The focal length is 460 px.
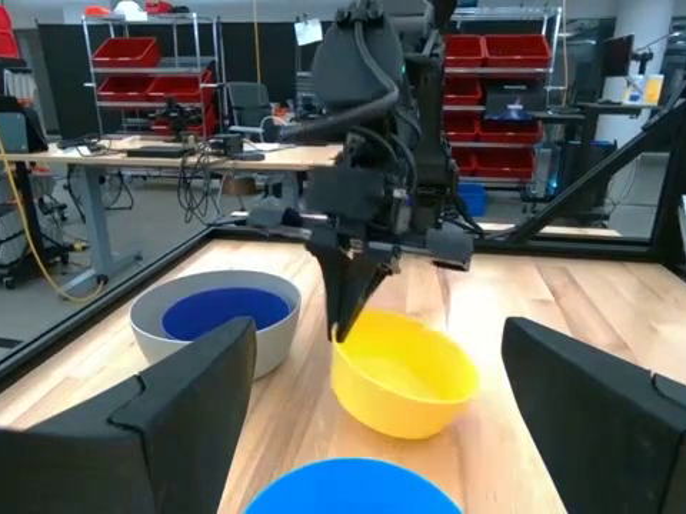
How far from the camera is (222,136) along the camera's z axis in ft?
7.415

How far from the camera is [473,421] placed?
0.367 meters

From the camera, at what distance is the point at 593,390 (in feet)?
0.243

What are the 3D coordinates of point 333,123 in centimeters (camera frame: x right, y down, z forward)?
(-0.6, -9.0, 31.4)

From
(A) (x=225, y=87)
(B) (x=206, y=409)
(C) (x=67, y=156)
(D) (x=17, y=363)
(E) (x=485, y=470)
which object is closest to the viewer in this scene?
(B) (x=206, y=409)

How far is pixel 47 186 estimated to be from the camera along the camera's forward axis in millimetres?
2873

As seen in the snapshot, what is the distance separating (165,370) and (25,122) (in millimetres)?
2850

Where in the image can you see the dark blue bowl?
[223, 310]

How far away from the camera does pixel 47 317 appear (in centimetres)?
232.0

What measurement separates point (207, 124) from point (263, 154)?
157.5 cm

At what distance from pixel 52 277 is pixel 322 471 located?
3027 mm

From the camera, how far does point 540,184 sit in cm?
373.2

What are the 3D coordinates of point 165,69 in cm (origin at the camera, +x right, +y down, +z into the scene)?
(-136.6, -144.1, 353.5)

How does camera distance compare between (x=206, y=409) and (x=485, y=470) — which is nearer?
(x=206, y=409)

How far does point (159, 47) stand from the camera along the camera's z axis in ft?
12.441

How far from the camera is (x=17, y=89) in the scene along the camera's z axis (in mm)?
2520

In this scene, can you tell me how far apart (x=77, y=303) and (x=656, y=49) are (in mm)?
4513

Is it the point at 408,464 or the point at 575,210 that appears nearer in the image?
the point at 408,464
